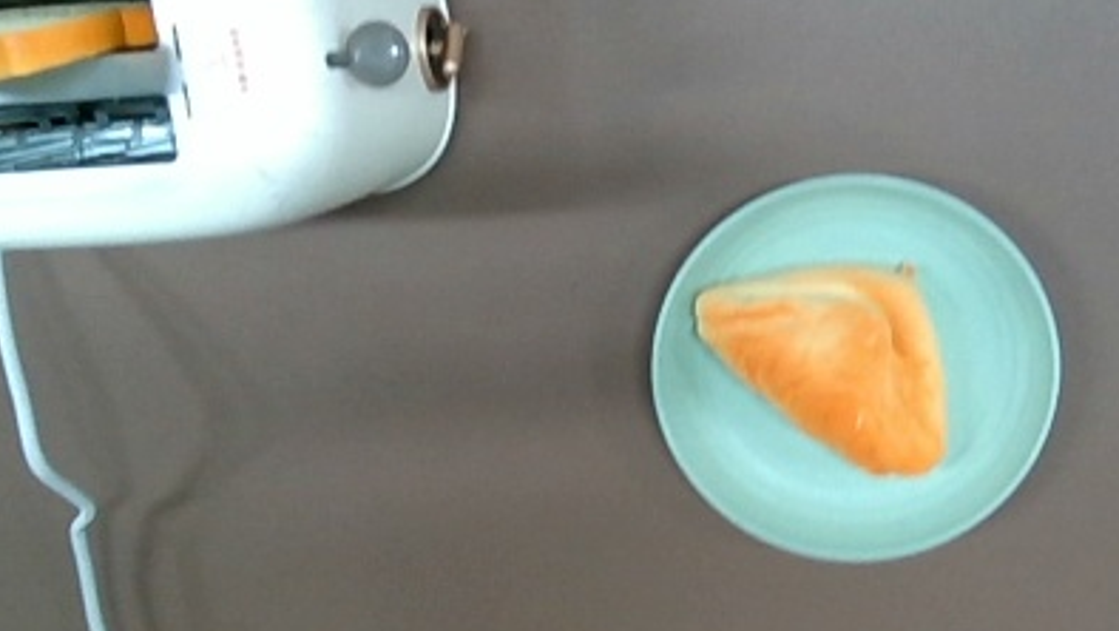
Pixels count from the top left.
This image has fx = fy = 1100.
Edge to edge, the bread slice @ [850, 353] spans 4 inches.
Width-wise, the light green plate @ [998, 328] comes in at 8 inches.
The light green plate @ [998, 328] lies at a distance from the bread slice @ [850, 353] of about 3 inches.
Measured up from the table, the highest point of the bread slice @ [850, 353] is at 2 inches.
